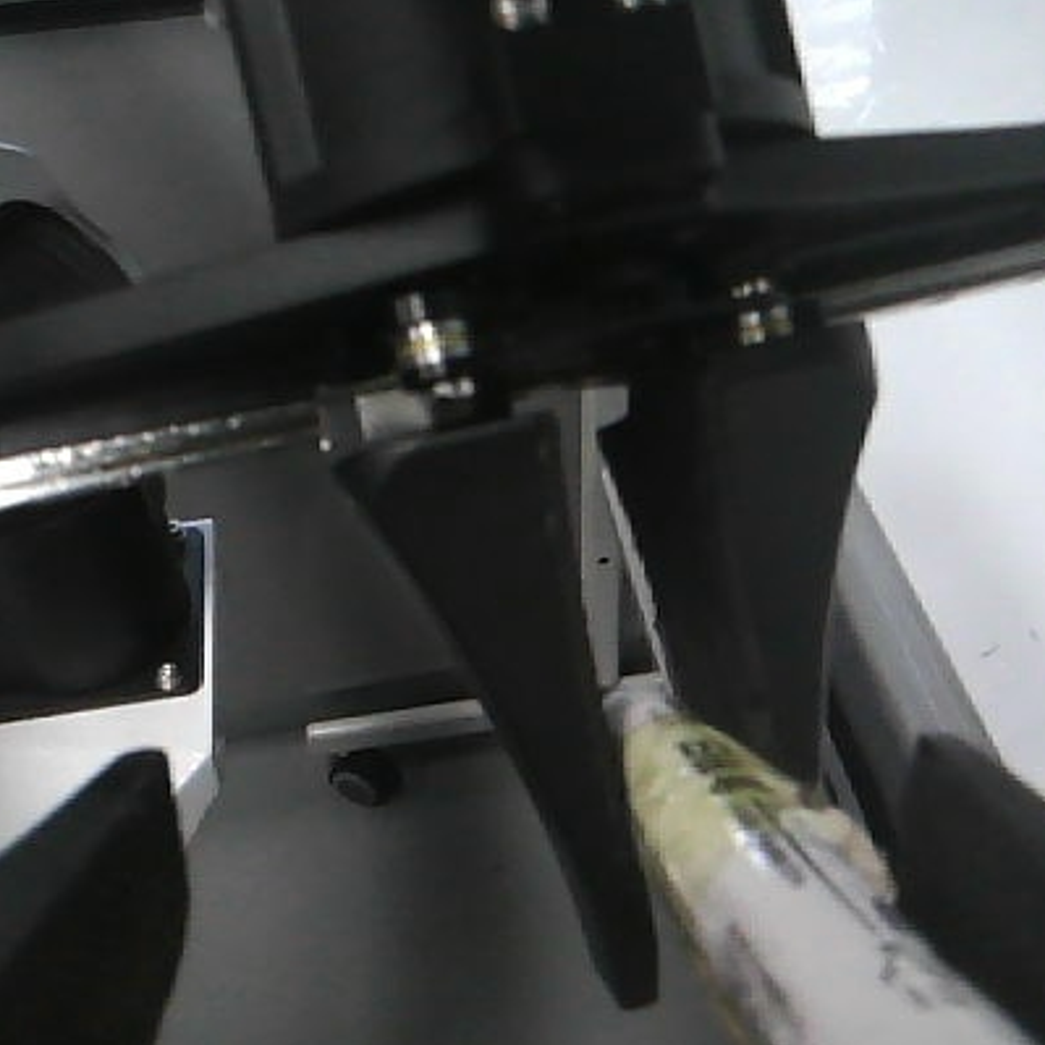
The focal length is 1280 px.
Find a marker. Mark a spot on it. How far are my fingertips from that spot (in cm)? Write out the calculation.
Where the fingertips would meet: at (557, 836), depth ≈ 11.7 cm
Marker: at (802, 933), depth ≈ 10.2 cm
Forward = object depth - fingertip depth = 10.2 - 11.7 = -1.5 cm
Right of the fingertips ≈ 1.9 cm
Down from the fingertips ≈ 0.4 cm
Straight-line distance = sqrt(forward^2 + right^2 + down^2) = sqrt((-1.5)^2 + 1.9^2 + 0.4^2) = 2.5 cm
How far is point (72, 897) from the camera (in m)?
0.088
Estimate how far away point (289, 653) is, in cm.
123.6
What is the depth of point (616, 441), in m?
0.167
